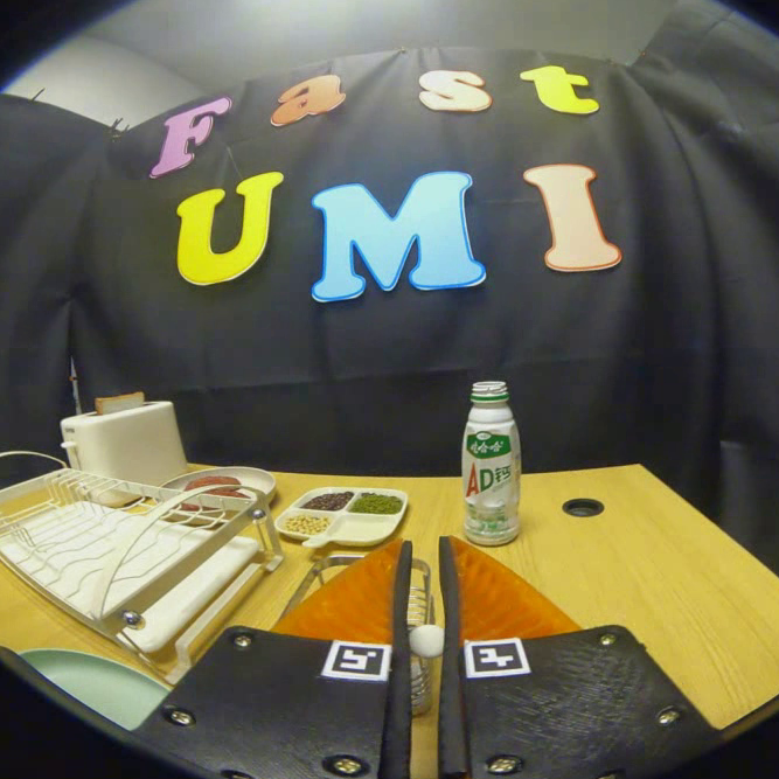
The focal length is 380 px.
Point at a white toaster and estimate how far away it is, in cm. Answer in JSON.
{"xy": [126, 440], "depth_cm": 44.7}
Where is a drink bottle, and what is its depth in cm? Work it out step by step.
Pixel: (491, 464)
Opposite edges: (461, 463), (521, 463)
Size in pixels = 521 - 461 = 60 px
Actual size ~ 6.0 cm
Depth = focal length * actual size / size in pixels = 380 * 6.0 / 60 = 38.0 cm
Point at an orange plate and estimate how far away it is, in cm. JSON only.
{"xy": [505, 604], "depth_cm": 8.9}
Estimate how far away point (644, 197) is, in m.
0.625
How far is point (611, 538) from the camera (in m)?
0.356
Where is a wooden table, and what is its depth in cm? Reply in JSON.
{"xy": [677, 588], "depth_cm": 23.6}
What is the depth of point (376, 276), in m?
0.709
